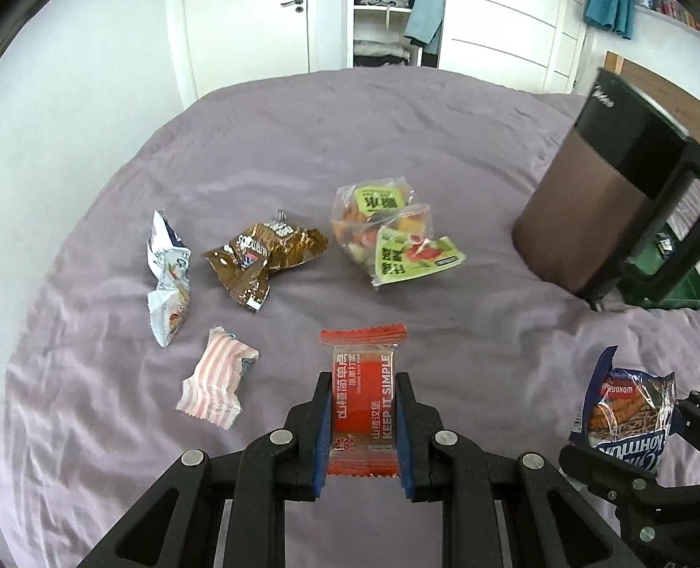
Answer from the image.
Question: Range to pixel (316, 195)? (in inches)
Answer: 11.2 inches

Question: Which is the far one, pixel (475, 308) or pixel (338, 410)?
Answer: Pixel (475, 308)

Question: how far between pixel (338, 410) and pixel (475, 308)
(in inches)
Answer: 5.4 inches

Question: Which is the closer of the two, pixel (483, 409) or pixel (215, 300)?
Answer: Pixel (483, 409)

Question: From where this photo was taken, how far away is pixel (264, 255)? (in inches)
Answer: 8.7 inches

Question: Along the viewing direction, how far away is pixel (575, 220)? (in inches)
Answer: 7.5 inches

Question: So how far is pixel (264, 255) from pixel (316, 195)? (in inches)
Answer: 3.8 inches

